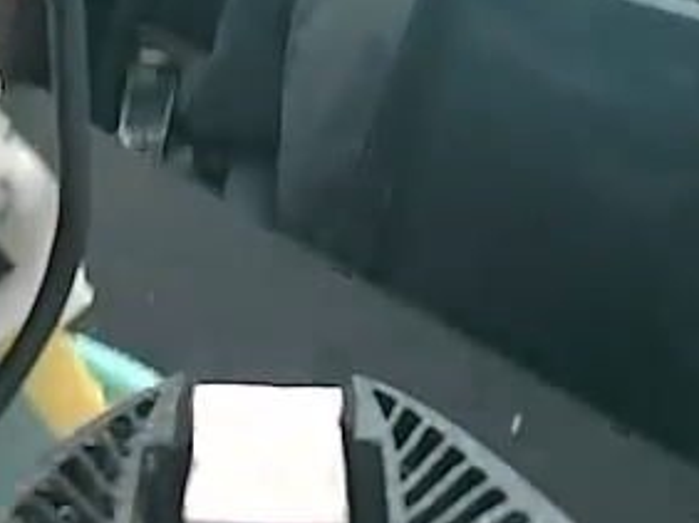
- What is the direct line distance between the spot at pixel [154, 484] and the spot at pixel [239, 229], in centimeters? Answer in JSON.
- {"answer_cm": 49.8}
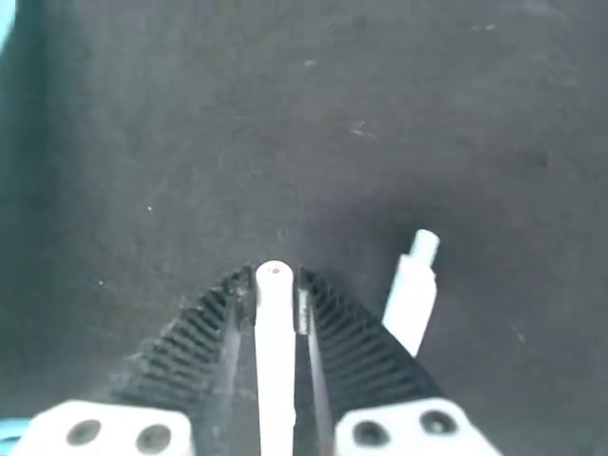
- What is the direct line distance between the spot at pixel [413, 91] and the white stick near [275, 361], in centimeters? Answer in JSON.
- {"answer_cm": 9.3}
